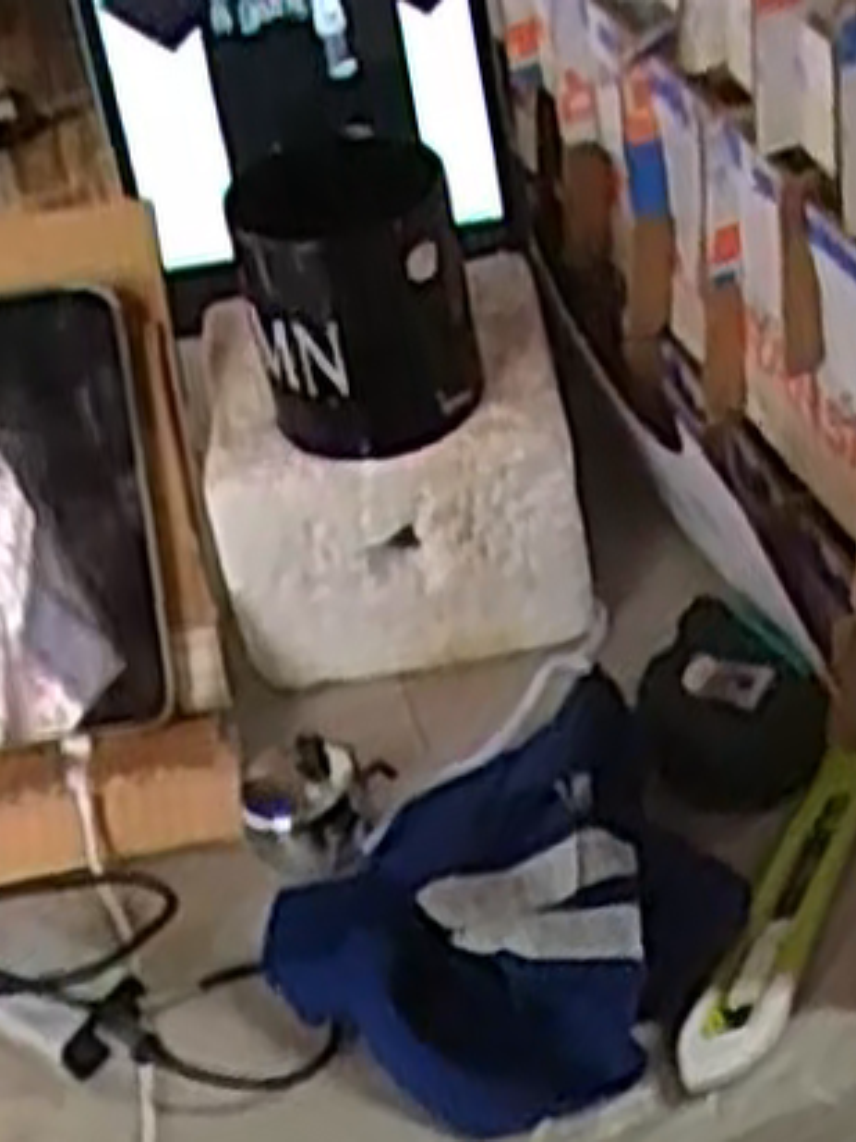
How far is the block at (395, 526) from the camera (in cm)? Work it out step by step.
Edges: (241, 299), (308, 687)
Actual span ≈ 16.3 cm
Apparent span = √((308 - 241)² + (687 - 299)²) = 394 px
Focal length ≈ 2010 px
Depth = focal length × actual span / apparent span = 2010 × 16.3 / 394 = 83.2 cm
